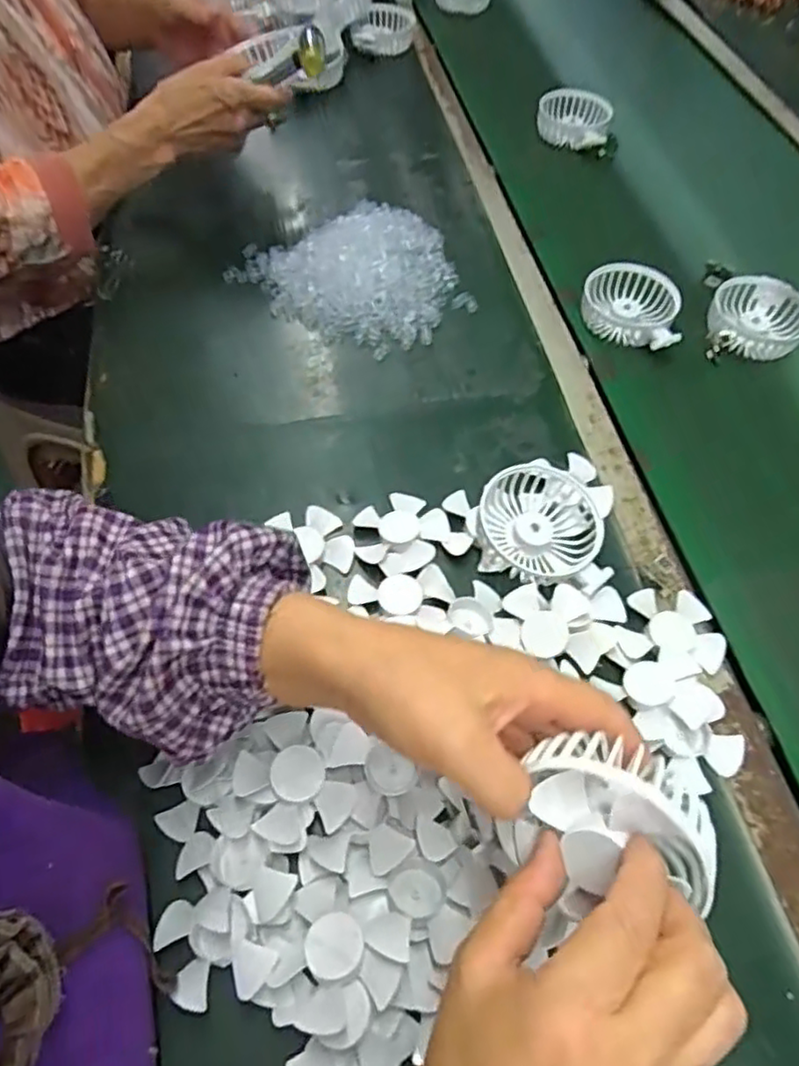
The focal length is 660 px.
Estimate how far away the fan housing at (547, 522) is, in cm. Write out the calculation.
Opposite edges: (476, 522), (603, 522)
Actual size: about 9.6 cm
Size in pixels = 603 - 476 = 127 px
Distance from the camera = focal length * actual size / size in pixels = 660 * 9.6 / 127 = 49.9 cm
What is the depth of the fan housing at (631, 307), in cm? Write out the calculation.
Opposite edges: (580, 306), (682, 306)
Actual size: about 10.1 cm
Size in pixels = 682 - 580 = 102 px
Distance from the camera = focal length * actual size / size in pixels = 660 * 10.1 / 102 = 65.4 cm
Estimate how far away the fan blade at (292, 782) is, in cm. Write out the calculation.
Opposite edges: (297, 712), (297, 853)
Actual size: about 8.4 cm
Size in pixels = 853 - 712 = 141 px
Distance from the camera = focal length * actual size / size in pixels = 660 * 8.4 / 141 = 39.3 cm
